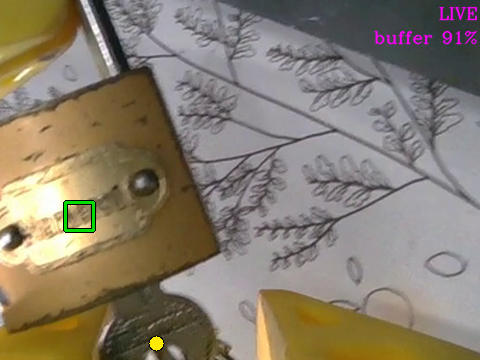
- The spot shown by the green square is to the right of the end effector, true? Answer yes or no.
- No.
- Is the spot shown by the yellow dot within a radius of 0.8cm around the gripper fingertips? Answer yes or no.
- No.
